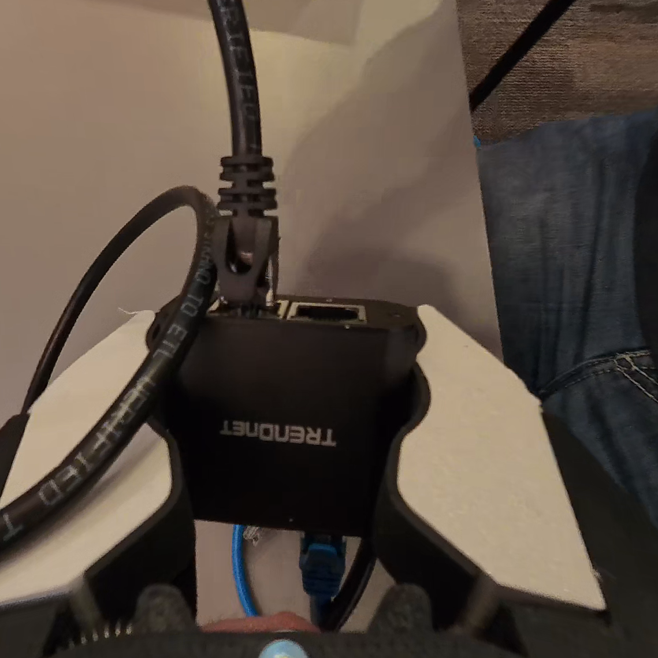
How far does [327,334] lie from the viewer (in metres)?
0.09

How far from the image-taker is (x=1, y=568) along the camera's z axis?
5.8 centimetres

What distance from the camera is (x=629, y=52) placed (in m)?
1.29

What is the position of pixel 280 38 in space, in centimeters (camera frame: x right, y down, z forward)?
(-3.6, -18.9, 31.3)

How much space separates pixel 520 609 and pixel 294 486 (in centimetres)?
5.0

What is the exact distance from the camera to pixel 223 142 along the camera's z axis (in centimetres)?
29.2

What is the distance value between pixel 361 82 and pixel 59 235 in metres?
0.22

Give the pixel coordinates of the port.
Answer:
[326,311]

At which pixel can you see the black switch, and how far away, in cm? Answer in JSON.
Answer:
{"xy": [287, 418], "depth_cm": 9.5}

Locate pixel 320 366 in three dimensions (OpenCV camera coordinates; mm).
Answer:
(-3, 8, 93)

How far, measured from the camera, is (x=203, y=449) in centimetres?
9.8

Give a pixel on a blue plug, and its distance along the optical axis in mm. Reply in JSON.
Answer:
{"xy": [323, 568], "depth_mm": 108}

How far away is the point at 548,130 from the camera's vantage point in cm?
42.3

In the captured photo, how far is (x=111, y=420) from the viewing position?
0.07 m

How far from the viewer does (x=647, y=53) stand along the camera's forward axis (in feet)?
4.27
